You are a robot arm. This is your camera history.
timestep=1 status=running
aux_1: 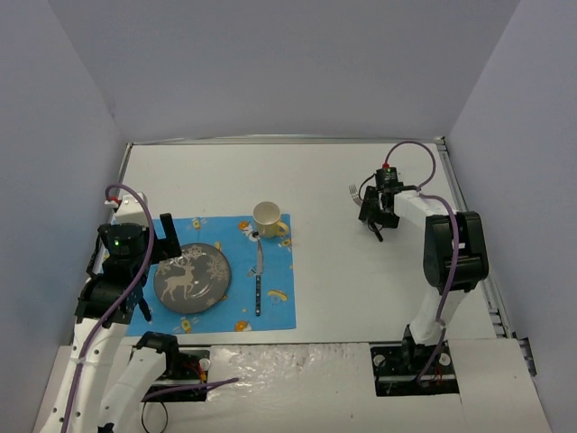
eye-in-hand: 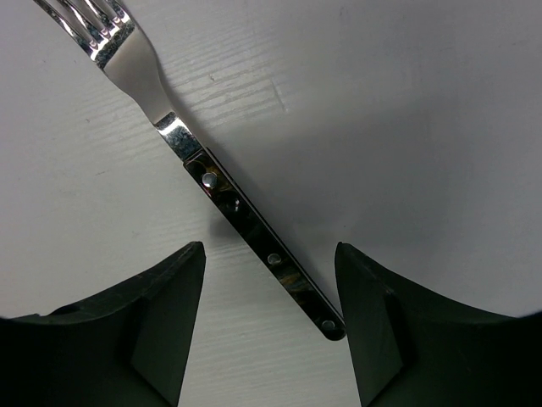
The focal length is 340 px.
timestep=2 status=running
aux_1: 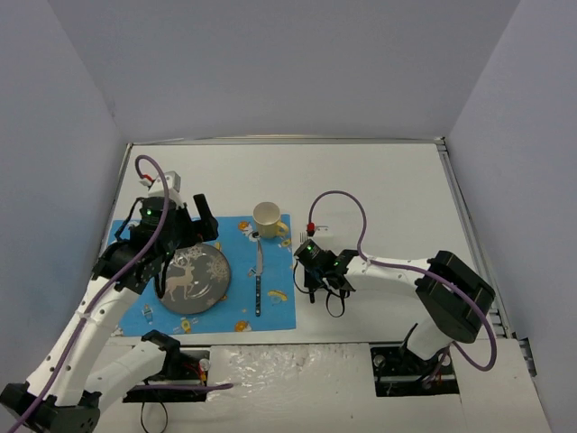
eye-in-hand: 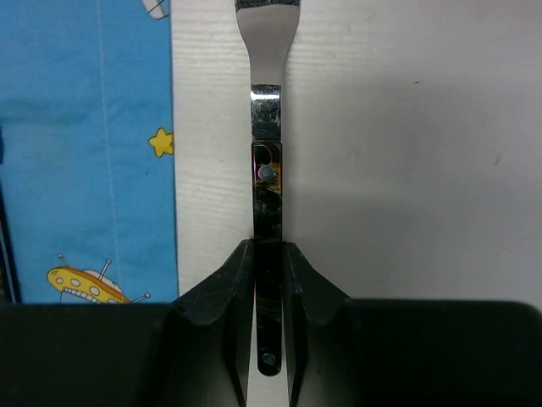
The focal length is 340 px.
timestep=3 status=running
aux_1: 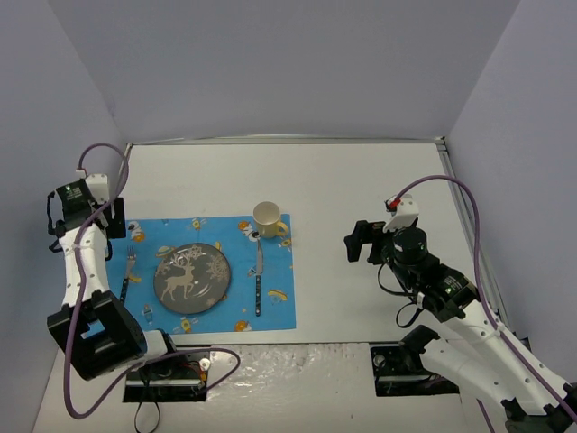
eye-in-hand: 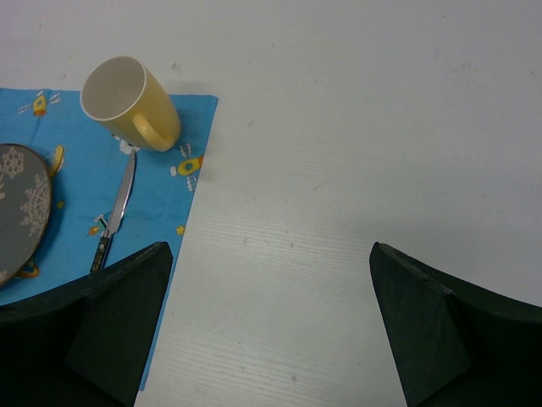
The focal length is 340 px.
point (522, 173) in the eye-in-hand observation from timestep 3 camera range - 32.9 centimeters
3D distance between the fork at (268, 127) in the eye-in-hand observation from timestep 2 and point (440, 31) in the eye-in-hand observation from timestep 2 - 6.9 centimeters
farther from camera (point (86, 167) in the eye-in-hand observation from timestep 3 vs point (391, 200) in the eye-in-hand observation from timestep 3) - Point (86, 167) in the eye-in-hand observation from timestep 3
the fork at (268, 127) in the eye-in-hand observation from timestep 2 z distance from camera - 12.9 centimeters
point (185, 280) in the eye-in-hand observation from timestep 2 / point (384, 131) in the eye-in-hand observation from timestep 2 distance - 11.2 centimeters
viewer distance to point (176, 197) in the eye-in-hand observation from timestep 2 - 15.0 centimeters
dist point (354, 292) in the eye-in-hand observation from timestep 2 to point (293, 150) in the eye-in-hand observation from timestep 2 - 6.9 centimeters
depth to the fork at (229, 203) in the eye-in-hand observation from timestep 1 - 14.3 centimeters
